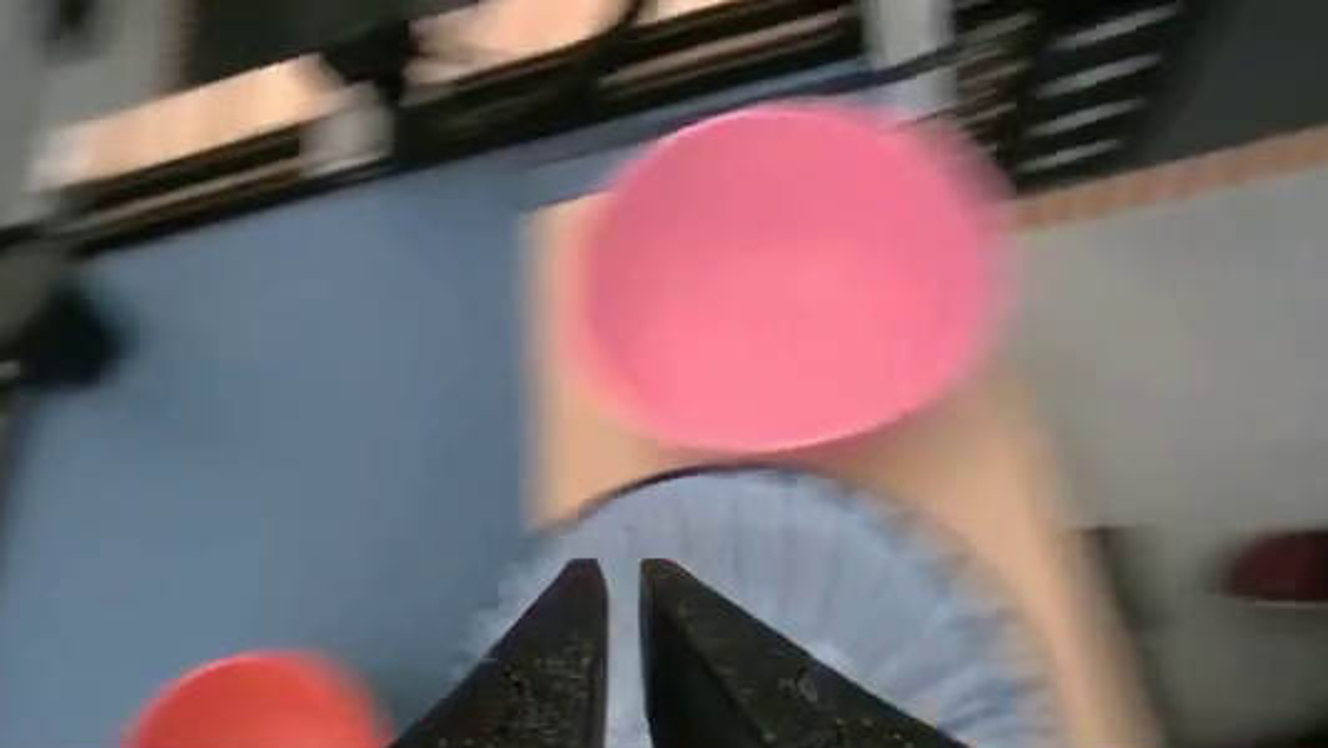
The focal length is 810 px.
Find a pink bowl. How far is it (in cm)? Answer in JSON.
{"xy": [783, 275], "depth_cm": 33.9}
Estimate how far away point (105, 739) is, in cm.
53.8
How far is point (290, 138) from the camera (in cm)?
73.5
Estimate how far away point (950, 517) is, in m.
0.303
